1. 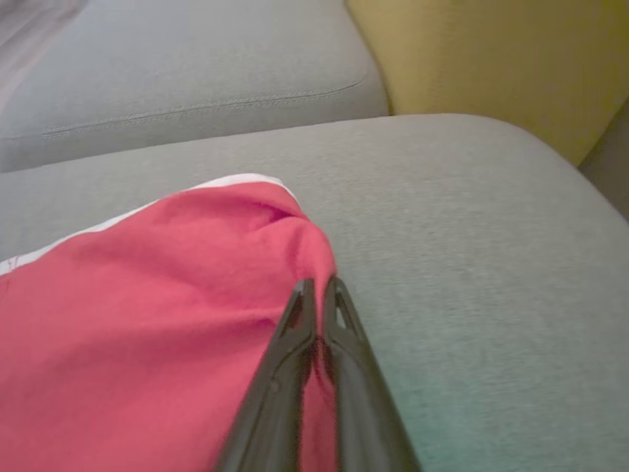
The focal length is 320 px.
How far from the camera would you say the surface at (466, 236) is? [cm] roughly 22.3 cm
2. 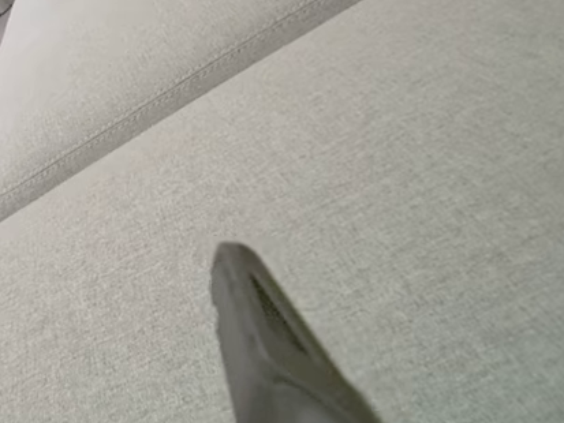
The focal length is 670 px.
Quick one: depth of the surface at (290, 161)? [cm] roughly 32.4 cm
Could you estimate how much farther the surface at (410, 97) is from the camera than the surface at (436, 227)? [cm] roughly 6.8 cm
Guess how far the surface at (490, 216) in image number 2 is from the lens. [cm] roughly 25.2 cm
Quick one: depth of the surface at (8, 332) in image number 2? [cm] roughly 31.0 cm
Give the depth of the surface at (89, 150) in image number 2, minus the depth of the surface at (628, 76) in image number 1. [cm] 20.2 cm
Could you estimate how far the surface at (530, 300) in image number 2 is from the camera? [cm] roughly 22.2 cm
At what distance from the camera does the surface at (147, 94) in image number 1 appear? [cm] roughly 44.3 cm
